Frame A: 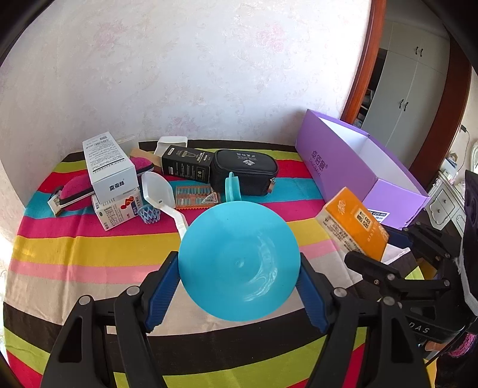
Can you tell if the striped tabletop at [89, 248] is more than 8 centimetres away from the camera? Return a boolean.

true

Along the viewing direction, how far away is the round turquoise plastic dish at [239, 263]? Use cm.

9.7

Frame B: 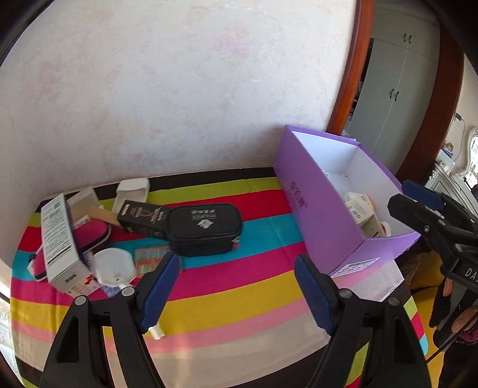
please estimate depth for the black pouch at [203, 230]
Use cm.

22.0

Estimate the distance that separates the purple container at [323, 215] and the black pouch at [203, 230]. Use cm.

16.1

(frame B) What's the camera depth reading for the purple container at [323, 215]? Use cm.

23.4

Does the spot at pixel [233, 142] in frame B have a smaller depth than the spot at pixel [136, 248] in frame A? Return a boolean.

false

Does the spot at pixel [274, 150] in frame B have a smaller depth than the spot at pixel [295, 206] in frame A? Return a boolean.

false

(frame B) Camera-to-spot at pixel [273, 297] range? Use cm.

22.0

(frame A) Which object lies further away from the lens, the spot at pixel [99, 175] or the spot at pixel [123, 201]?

spot at pixel [123, 201]

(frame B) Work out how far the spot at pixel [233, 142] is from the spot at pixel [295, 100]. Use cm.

16.8

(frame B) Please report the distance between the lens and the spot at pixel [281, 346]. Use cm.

17.3

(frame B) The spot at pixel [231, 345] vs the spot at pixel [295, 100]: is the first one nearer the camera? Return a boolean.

true

